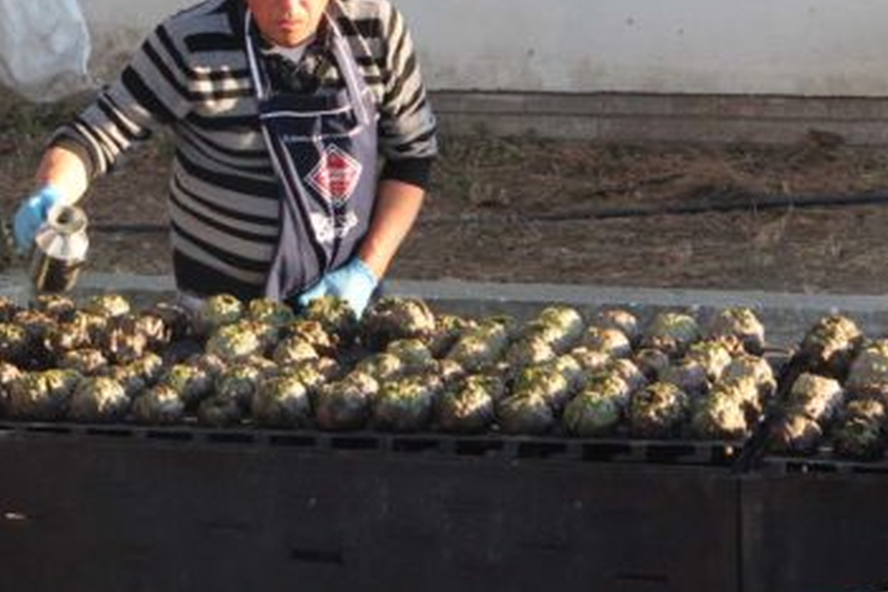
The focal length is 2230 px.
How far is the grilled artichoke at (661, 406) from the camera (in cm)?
470.7
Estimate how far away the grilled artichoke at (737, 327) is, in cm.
544.5
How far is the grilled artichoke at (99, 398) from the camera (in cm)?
494.1
